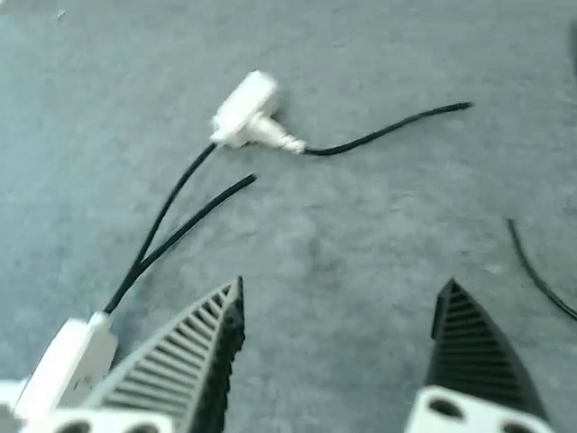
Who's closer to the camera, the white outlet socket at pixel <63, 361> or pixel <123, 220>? white outlet socket at pixel <63, 361>
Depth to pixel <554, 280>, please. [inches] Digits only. 8.7
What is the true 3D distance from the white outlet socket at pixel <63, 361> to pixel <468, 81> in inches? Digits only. 12.1
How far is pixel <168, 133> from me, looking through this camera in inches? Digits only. 11.7
